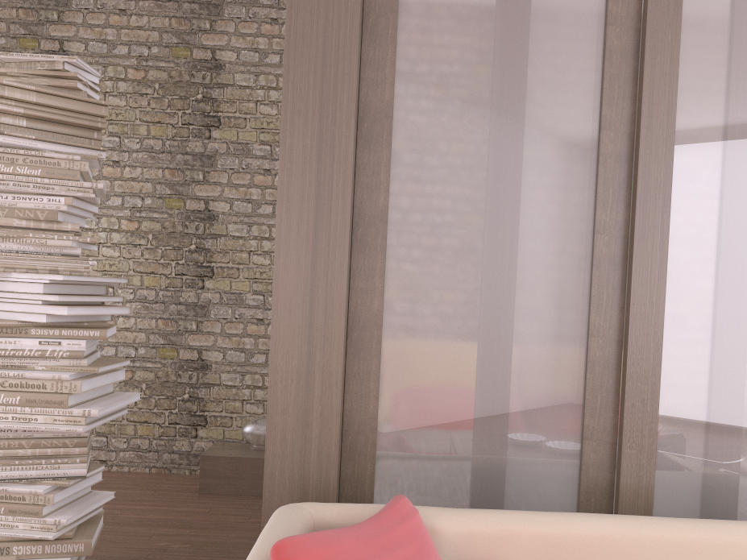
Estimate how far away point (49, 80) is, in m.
2.622
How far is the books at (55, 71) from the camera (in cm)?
262.2
